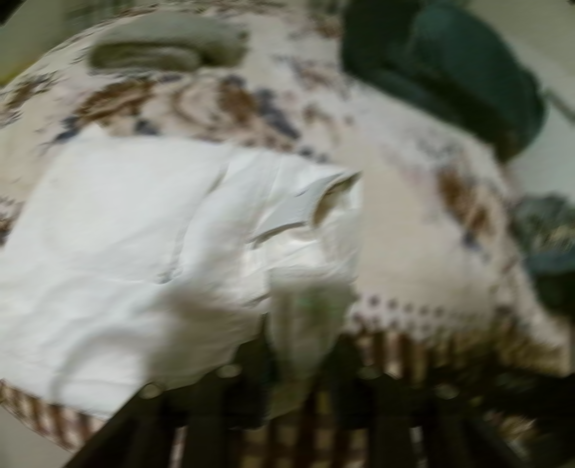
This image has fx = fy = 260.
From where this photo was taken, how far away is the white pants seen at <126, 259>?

16.9 cm

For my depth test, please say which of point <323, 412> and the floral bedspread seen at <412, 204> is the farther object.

The floral bedspread seen at <412, 204>

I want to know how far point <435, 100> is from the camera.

47.8 cm

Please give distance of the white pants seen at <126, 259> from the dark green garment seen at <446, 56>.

66.2 cm

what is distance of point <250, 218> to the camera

19.7 cm

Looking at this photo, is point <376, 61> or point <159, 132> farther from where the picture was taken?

Point <376, 61>

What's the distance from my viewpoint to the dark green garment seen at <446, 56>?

38.5 cm

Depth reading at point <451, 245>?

27.1 cm

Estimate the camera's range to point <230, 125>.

30.9 cm

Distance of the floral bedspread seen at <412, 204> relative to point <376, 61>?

39.5 cm

